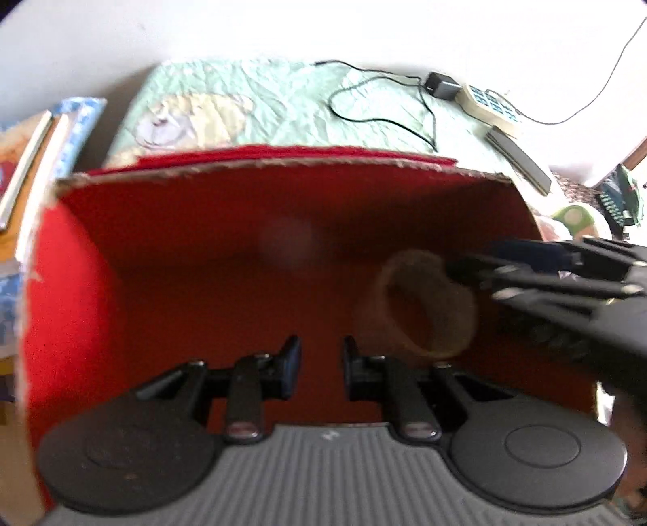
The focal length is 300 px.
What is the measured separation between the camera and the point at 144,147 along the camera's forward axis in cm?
27.2

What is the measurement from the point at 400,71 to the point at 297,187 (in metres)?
0.499

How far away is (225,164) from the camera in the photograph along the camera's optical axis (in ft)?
0.416

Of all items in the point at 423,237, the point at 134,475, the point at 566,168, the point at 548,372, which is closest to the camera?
the point at 134,475

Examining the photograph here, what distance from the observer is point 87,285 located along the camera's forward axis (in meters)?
0.134

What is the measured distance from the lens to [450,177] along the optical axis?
0.176 m

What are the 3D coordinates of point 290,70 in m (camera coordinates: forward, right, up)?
(0.407, -0.071, 0.320)

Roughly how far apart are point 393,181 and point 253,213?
83 millimetres

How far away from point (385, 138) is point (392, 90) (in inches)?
6.04

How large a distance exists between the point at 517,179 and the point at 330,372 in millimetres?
446

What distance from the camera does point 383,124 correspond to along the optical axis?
0.391m

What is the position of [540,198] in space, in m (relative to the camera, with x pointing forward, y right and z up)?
(0.428, 0.362, 0.123)

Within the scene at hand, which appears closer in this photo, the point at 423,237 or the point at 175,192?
the point at 175,192

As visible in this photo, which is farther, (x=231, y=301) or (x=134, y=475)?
(x=231, y=301)

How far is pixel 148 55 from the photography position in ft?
1.101

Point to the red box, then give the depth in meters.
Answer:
(161, 251), 0.179 meters

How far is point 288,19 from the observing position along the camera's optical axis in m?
0.359

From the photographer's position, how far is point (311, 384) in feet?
0.689
